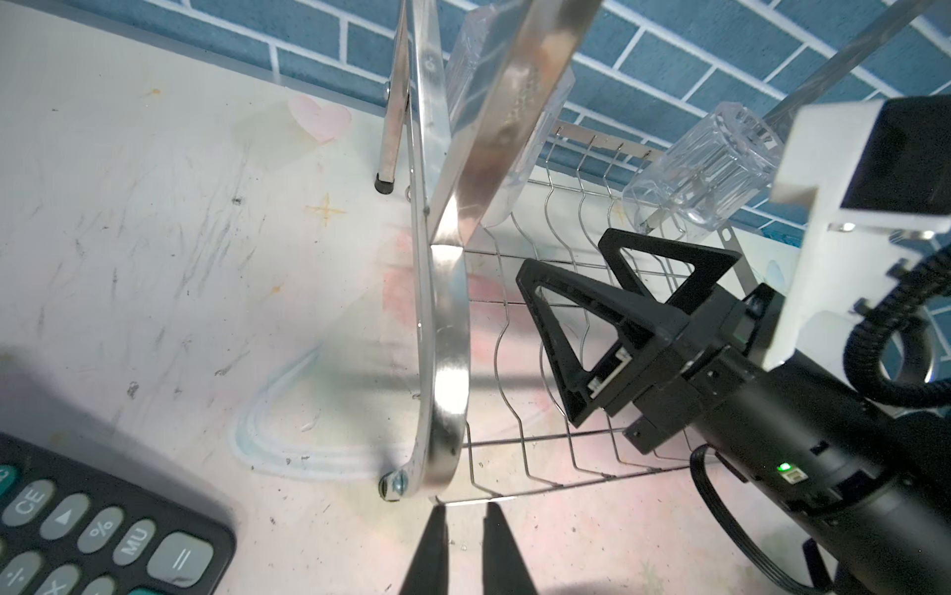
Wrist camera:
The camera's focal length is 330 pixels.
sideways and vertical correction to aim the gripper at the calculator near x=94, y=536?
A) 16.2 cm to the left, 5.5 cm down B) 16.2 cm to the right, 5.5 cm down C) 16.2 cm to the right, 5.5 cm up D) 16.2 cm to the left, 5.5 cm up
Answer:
A)
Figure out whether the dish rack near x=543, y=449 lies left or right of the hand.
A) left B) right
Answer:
B)
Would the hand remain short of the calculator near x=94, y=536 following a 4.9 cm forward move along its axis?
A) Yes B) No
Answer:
B)
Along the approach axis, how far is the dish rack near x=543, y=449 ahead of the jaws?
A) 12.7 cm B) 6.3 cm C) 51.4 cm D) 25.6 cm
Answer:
A)
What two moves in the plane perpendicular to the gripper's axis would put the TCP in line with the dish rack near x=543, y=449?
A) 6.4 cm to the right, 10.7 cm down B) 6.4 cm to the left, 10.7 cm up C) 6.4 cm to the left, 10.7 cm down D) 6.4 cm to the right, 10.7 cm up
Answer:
A)
